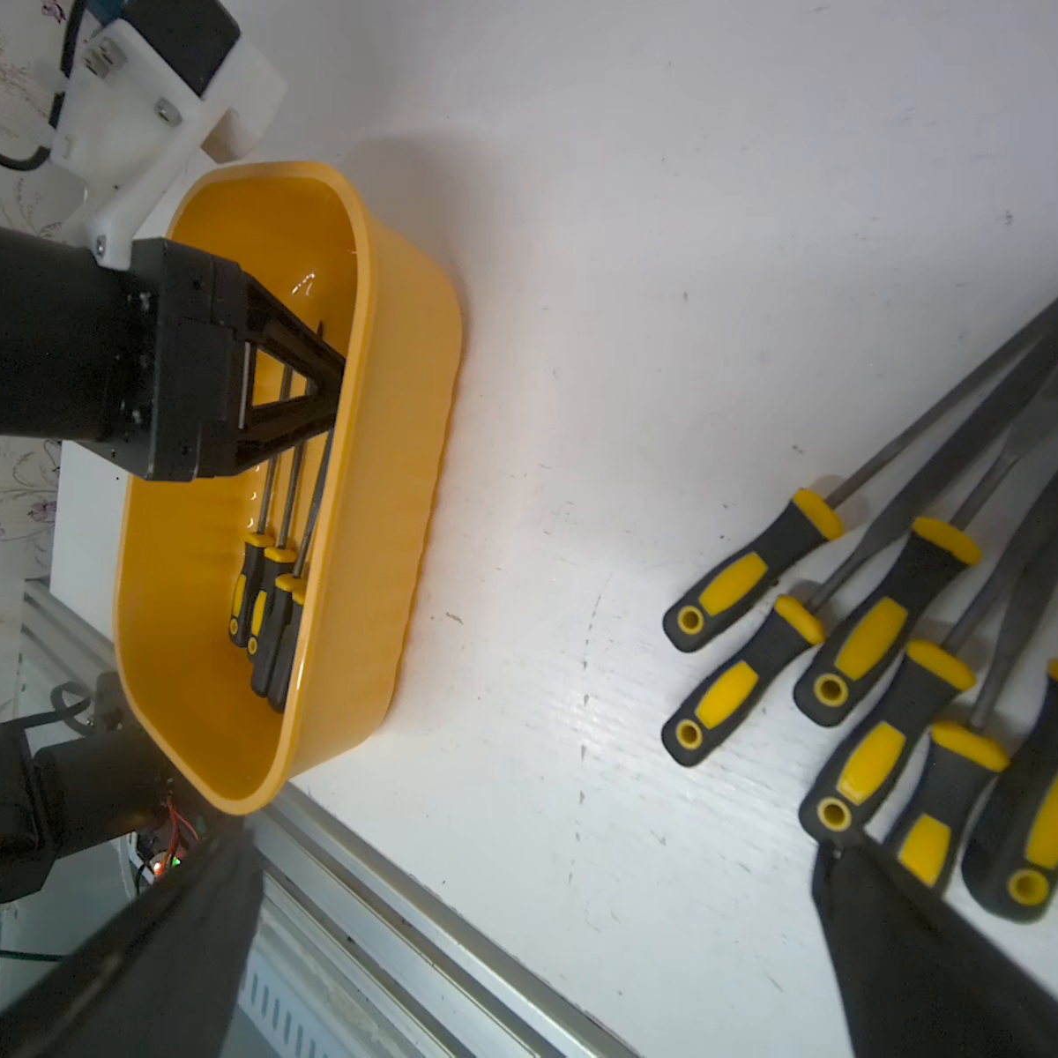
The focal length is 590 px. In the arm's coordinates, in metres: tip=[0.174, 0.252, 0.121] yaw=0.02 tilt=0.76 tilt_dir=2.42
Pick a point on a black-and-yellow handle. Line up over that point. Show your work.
Black-and-yellow handle: at (1028, 828)
Going straight down, the gripper lands at: (724, 712)
Offset right in the image ≈ 0.071 m
Offset up in the image ≈ -0.013 m
Image right, in the arm's axes = (cos(yaw), sin(yaw)) = (cos(0.02), sin(0.02)) = (1.000, 0.020)
Image up, in the arm's axes = (-sin(yaw), cos(yaw)) = (-0.020, 1.000)
Move = offset right * image right + offset up * image up = 0.071 * (1.000, 0.020) + (-0.013) * (-0.020, 1.000) = (0.071, -0.012) m
Target = tip + move = (0.174, 0.252) + (0.071, -0.012) = (0.245, 0.240) m
Length of the move = sqrt(0.071^2 + (-0.012)^2) = 0.072 m
Lined up to begin with (within 0.02 m)? 0.072 >= 0.02, so no
